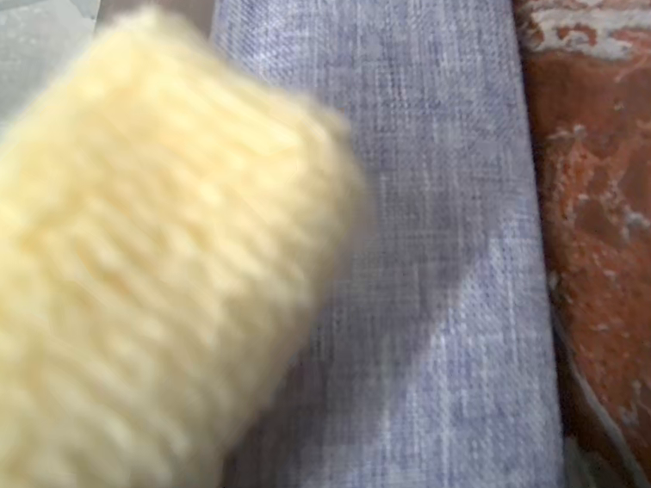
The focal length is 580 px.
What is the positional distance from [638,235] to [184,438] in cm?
7.8

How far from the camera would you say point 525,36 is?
11.8 centimetres

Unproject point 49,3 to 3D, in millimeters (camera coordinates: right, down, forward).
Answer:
(-275, -229, 584)

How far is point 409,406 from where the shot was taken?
8.1cm

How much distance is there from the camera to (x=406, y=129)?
86mm

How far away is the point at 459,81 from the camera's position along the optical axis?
0.089 m

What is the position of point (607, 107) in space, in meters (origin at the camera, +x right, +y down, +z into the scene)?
(0.052, -0.024, 0.101)

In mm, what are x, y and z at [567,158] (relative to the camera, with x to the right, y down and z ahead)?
(47, -16, 108)

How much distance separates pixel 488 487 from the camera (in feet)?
0.267

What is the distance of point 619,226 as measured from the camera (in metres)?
0.098

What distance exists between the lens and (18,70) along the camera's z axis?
0.603 metres

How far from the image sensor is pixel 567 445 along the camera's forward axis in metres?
0.093

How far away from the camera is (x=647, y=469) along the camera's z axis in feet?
0.303
